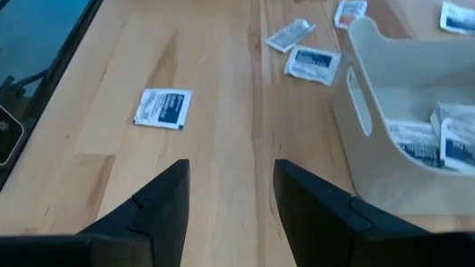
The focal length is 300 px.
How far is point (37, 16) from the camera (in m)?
1.925
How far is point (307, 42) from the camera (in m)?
0.340
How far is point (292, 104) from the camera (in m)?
0.288
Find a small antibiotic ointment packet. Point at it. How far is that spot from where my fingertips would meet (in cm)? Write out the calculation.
Where the fingertips would meet: pixel (236, 169), depth ≈ 10.9 cm
Small antibiotic ointment packet: pixel (164, 102), depth ≈ 30.0 cm
Forward = object depth - fingertip depth = 30.0 - 10.9 = 19.1 cm
Right of the fingertips ≈ -5.4 cm
Down from the fingertips ≈ -3.5 cm
Total distance = sqrt(forward^2 + right^2 + down^2) = sqrt(19.1^2 + (-5.4)^2 + (-3.5)^2) = 20.2 cm
